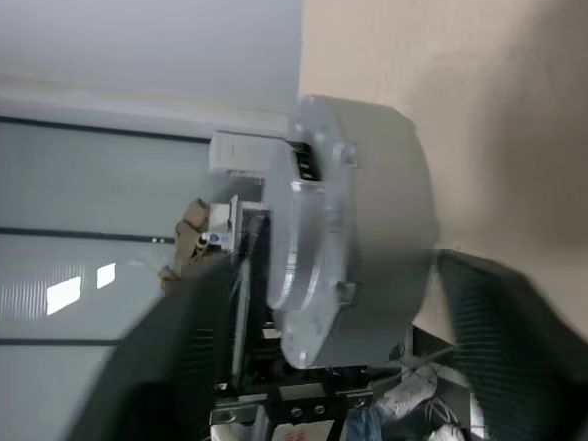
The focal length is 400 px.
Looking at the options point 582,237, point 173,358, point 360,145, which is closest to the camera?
point 173,358

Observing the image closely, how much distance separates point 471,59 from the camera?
0.656 feet

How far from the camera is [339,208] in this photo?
86 millimetres

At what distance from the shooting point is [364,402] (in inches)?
7.02

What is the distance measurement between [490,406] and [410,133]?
6.4 centimetres

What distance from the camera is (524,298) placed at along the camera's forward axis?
0.074 metres

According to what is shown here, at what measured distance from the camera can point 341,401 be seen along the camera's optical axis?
17.2cm

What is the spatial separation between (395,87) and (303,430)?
227mm

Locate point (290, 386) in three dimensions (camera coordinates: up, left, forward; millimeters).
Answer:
(-71, 2, 169)

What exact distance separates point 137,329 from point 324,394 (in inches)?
4.81

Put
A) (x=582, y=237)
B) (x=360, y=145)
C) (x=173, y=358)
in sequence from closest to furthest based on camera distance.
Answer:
1. (x=173, y=358)
2. (x=360, y=145)
3. (x=582, y=237)

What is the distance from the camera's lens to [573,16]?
0.144 m

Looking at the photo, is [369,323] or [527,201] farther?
[527,201]

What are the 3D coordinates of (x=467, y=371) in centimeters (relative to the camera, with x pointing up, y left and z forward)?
(-3.2, -3.7, 8.4)

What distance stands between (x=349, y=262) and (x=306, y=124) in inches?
1.72

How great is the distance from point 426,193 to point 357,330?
0.119 feet

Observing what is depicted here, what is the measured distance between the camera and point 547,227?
15.1cm

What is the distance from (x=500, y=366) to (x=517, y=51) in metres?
0.151

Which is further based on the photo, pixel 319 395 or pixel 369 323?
pixel 319 395

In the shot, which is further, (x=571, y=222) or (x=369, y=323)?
(x=571, y=222)

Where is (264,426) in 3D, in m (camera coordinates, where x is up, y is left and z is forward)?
(-0.085, 0.012, 0.163)

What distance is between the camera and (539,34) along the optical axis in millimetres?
159

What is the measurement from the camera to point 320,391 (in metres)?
0.170
